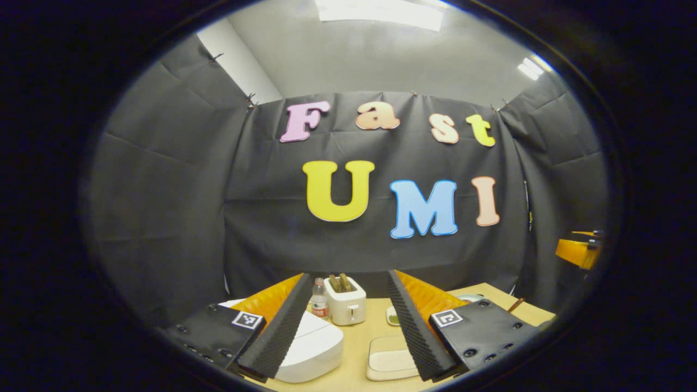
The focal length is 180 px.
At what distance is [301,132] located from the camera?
954 millimetres

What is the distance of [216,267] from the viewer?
2.319ft

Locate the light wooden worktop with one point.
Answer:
(356, 348)

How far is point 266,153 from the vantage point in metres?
0.937

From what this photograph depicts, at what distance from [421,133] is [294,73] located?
8.619ft

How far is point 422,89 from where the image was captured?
211.5cm

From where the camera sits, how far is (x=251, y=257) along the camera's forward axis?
0.819 metres

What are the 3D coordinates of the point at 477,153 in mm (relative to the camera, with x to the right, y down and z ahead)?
(803, -313, 836)

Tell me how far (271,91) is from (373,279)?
3.393m

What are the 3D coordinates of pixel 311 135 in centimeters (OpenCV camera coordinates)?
(-22.0, -41.3, 94.4)

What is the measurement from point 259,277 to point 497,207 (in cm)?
145.0

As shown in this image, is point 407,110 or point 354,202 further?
point 407,110

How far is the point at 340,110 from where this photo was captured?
0.981m

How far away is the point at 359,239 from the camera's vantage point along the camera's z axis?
0.807 m

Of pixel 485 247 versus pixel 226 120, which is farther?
pixel 226 120

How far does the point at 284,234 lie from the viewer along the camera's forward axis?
83.3 centimetres

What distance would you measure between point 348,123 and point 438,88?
230.9cm

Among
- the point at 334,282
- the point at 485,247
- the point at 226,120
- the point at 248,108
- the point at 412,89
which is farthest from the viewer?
the point at 412,89
